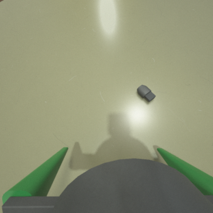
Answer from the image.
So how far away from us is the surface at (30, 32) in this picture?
290 millimetres
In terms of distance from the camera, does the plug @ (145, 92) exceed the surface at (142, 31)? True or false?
false
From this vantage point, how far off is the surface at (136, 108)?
172 millimetres
